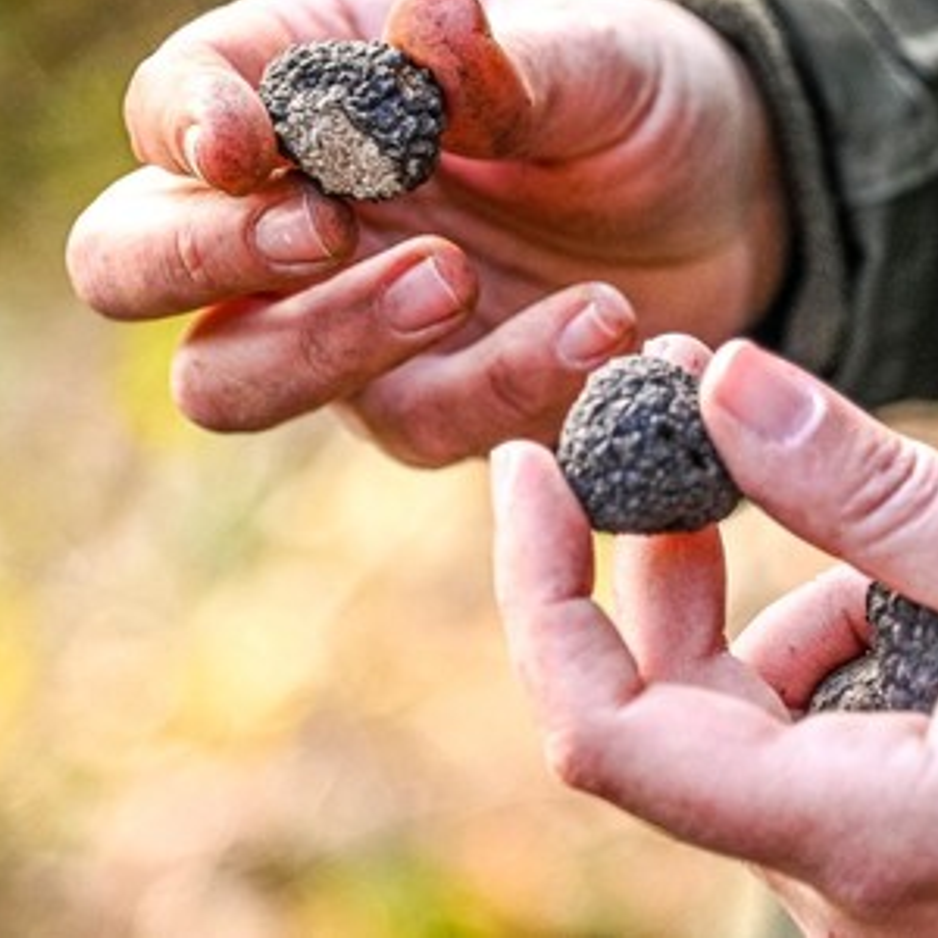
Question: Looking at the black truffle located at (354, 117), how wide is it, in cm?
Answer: ~2.9cm

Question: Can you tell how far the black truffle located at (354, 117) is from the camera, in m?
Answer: ~0.527m

